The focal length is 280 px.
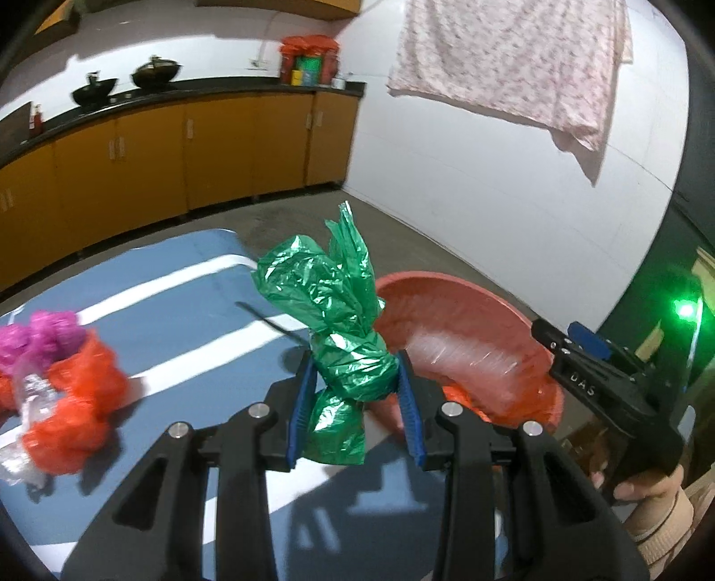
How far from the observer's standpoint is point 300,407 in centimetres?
8.0

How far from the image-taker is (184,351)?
0.214m

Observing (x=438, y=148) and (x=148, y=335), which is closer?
(x=148, y=335)

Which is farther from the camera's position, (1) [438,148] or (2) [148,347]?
(1) [438,148]

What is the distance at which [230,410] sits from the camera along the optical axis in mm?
183

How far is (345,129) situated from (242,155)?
73.9 cm

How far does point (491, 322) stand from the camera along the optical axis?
1.232 ft

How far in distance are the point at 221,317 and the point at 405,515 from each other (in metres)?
0.241

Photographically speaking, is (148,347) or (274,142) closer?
(148,347)

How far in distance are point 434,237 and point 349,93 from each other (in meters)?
1.115

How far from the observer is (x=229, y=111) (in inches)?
43.70

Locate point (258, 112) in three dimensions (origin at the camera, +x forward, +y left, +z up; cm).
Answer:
(122.0, 54.5, 99.3)

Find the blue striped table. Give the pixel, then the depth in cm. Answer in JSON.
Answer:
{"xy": [178, 321], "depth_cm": 23.9}

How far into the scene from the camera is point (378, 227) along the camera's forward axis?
1.602m

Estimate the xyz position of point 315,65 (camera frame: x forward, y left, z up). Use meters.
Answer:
(1.449, 0.291, 1.612)

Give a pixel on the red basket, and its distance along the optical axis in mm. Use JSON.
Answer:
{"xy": [465, 304], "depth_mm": 389}

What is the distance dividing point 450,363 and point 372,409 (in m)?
0.256

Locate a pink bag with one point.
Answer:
(41, 334)

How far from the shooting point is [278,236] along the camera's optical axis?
1.355m

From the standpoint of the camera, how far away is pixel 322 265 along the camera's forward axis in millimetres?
115

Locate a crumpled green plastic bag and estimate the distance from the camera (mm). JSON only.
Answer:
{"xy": [330, 309], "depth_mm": 112}
